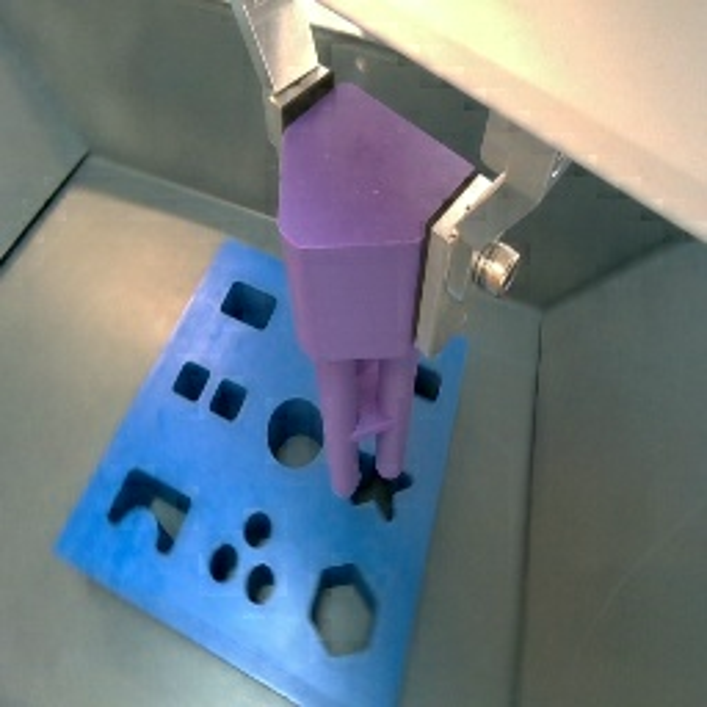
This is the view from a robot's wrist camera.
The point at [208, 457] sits 305 mm from the camera.
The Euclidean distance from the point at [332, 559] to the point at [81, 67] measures 449 mm.
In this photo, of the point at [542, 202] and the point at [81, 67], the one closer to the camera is the point at [542, 202].
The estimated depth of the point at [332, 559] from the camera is 279 mm.
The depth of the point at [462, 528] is 341 mm.
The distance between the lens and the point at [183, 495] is 296 mm.
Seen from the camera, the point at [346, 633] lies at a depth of 302 mm.
